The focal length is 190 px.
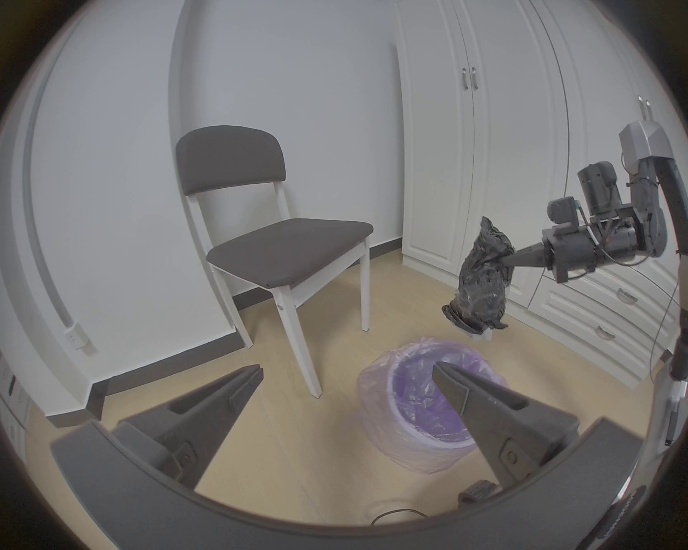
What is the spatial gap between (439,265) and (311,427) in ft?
3.19

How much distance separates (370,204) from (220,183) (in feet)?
2.97

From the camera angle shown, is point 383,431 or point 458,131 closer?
point 383,431

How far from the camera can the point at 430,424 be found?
24.2 centimetres

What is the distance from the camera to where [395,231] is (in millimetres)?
1390

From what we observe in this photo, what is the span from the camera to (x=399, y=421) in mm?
246

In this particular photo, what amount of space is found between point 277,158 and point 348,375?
2.672 ft

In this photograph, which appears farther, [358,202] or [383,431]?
[358,202]

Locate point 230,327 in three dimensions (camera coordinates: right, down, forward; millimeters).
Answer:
(-435, 197, 633)

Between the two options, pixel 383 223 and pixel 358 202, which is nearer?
pixel 358 202

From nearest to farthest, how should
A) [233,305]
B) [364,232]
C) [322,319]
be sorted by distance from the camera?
[364,232] → [233,305] → [322,319]

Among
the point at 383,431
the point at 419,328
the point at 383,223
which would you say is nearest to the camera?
the point at 383,431

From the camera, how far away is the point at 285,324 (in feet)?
1.19

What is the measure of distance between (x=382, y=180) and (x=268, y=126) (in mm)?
759

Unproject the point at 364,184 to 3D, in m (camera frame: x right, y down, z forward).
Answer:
(0.129, -0.565, 1.071)

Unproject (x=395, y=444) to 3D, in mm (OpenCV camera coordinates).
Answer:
(86, 276, 232)

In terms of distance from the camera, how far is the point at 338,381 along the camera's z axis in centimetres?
55.7

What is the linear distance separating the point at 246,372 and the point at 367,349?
642mm

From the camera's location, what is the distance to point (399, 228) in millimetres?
1398

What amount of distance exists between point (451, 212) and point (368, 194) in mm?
525

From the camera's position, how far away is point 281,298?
32.2 cm

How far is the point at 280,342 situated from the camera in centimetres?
71.6

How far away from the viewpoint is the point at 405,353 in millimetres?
366
